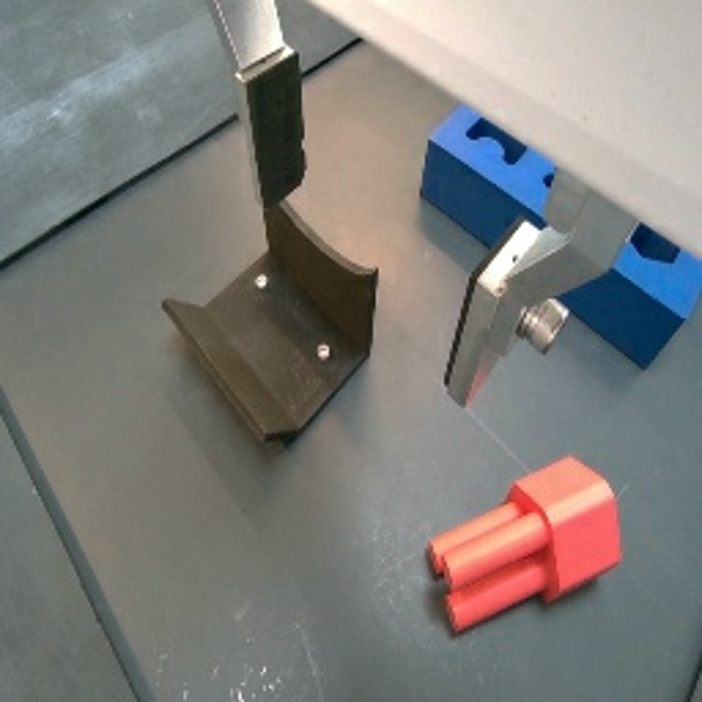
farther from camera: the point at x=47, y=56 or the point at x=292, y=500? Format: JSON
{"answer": "point at x=47, y=56"}
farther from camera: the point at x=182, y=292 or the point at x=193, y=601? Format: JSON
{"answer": "point at x=182, y=292"}
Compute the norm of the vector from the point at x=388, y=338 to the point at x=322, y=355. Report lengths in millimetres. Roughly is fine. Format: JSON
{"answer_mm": 59}
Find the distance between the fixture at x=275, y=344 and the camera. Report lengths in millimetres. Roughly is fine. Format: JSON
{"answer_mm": 337}
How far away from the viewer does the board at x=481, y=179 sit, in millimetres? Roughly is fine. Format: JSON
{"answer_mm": 367}
